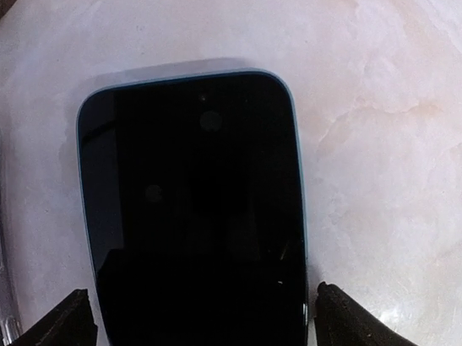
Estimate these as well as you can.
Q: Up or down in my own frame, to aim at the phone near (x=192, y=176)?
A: Up.
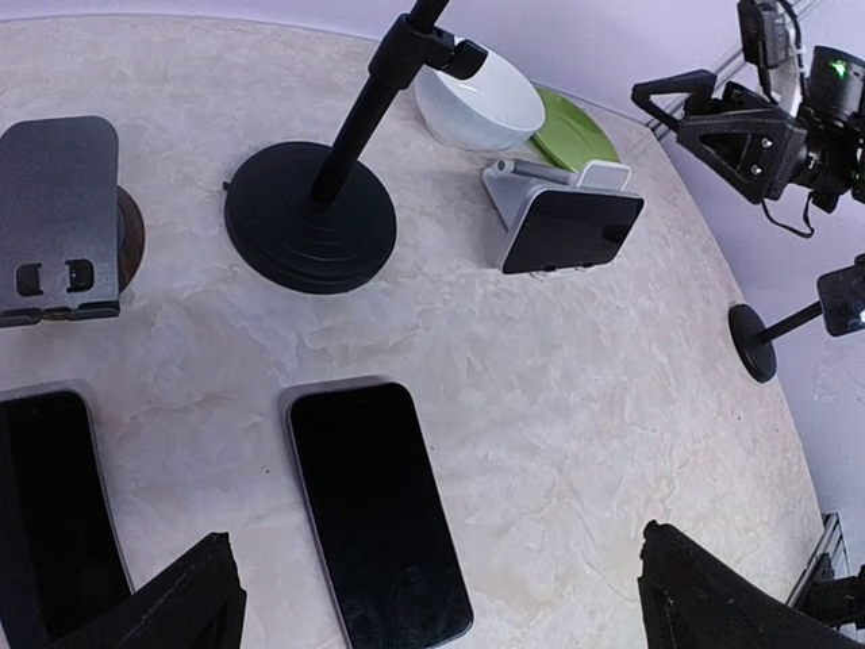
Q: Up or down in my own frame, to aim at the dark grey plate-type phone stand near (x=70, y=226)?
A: Up.
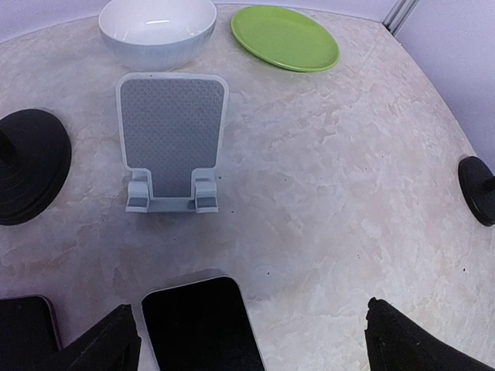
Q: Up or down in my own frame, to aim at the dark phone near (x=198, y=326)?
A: Down.
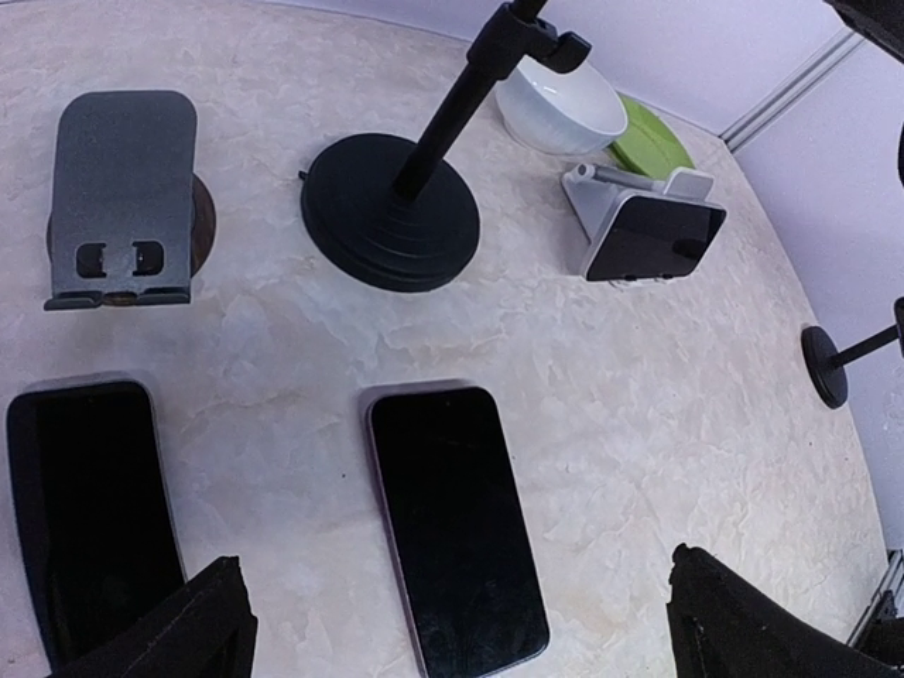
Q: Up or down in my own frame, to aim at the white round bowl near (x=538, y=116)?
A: Up.
